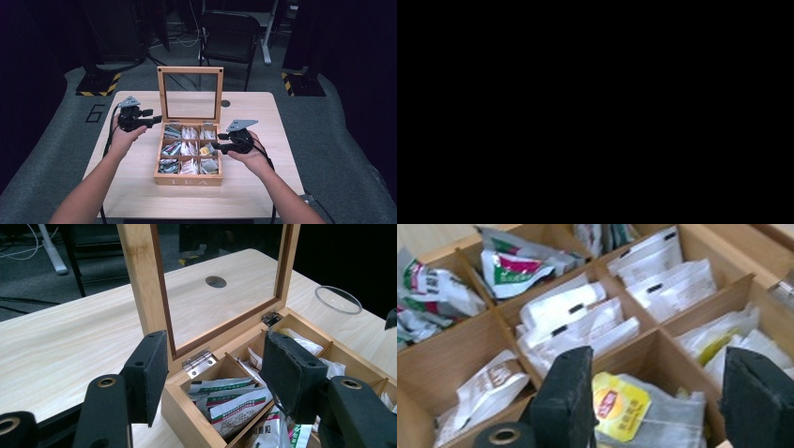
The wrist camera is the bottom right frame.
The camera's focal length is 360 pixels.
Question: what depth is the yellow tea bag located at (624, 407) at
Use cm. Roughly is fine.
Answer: 18 centimeters.

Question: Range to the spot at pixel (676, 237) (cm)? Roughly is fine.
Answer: 25 centimeters.

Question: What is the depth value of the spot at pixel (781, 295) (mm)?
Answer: 198 millimeters.

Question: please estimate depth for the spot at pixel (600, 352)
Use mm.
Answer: 188 millimeters.

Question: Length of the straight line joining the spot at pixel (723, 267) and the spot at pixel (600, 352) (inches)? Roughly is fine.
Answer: 4 inches.

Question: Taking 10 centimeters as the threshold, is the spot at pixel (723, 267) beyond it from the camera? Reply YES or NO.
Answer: YES.

